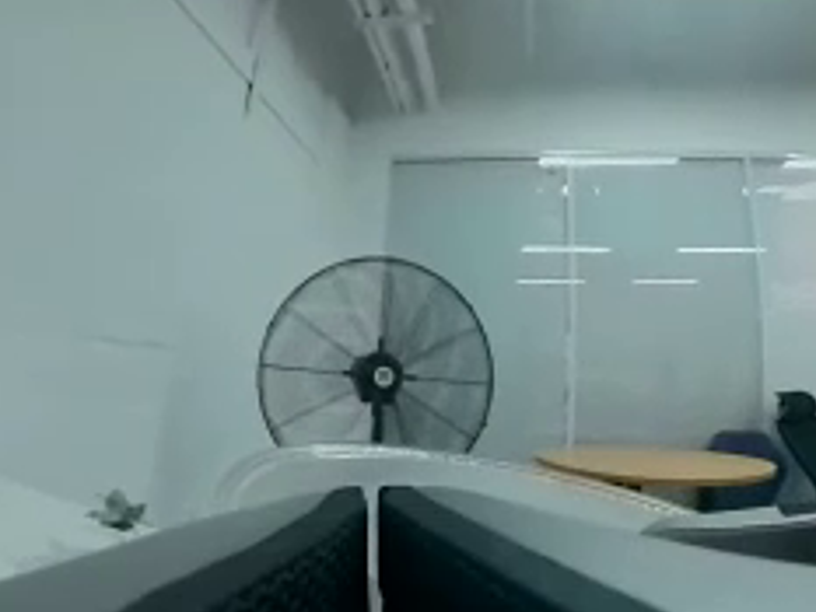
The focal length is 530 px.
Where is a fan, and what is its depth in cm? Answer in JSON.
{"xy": [376, 351], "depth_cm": 164.4}
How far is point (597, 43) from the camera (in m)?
2.85
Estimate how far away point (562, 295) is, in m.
2.59
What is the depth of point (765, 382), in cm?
223.7
